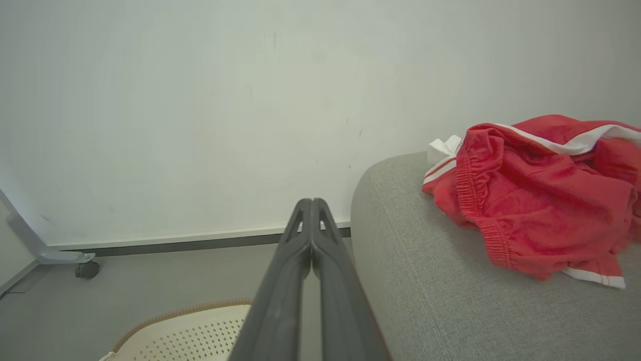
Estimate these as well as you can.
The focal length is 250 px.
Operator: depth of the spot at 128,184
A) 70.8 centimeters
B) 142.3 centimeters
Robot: A) 70.8 centimeters
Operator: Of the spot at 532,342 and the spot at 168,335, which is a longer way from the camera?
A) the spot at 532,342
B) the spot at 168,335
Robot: B) the spot at 168,335
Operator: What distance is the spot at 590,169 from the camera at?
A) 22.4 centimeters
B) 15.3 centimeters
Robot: A) 22.4 centimeters
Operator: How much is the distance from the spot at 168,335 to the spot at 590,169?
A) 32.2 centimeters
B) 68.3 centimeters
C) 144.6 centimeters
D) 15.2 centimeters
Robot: B) 68.3 centimeters
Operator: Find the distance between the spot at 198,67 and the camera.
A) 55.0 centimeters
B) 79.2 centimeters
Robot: A) 55.0 centimeters
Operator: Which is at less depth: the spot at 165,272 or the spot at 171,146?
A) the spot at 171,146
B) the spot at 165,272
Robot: A) the spot at 171,146
